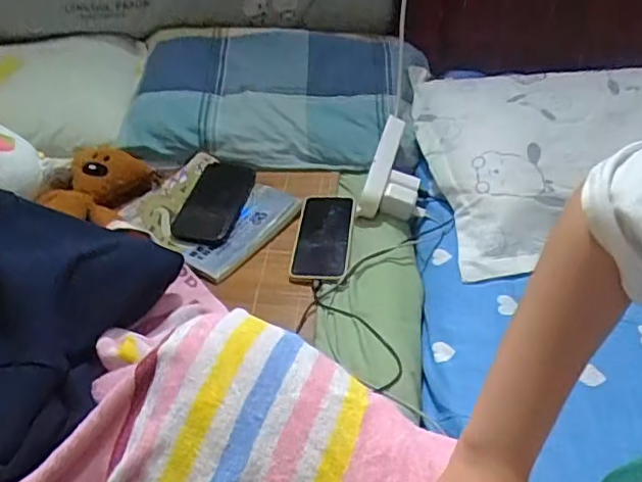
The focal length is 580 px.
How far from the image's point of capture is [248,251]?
0.814 meters

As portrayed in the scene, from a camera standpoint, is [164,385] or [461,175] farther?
[461,175]

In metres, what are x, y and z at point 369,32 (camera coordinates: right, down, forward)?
(0.091, -0.389, 1.088)

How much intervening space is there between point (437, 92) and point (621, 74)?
32.2cm

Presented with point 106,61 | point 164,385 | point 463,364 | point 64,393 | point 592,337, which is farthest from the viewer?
point 106,61

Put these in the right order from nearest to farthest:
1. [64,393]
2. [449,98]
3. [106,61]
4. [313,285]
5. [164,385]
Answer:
1. [164,385]
2. [64,393]
3. [313,285]
4. [449,98]
5. [106,61]

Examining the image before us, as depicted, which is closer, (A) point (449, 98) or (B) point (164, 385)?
(B) point (164, 385)

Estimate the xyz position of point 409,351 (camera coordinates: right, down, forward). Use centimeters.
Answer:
(10.5, 13.0, 68.7)

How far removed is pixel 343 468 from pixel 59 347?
1.200ft

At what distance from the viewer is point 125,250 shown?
0.702 metres

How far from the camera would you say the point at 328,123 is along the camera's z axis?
37.49 inches

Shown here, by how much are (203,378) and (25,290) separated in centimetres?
33.5

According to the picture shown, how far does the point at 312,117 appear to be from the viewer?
957mm

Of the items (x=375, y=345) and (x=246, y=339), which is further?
(x=375, y=345)

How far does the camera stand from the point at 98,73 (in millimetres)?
1123

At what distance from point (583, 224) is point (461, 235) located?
1.367ft

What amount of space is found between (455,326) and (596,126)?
431 mm

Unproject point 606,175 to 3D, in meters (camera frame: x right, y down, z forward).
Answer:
(0.191, -0.044, 0.390)

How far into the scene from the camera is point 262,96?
3.197ft

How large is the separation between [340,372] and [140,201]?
518mm

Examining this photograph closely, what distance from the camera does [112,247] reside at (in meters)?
0.697

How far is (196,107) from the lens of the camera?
968 mm

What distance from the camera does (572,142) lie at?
879mm
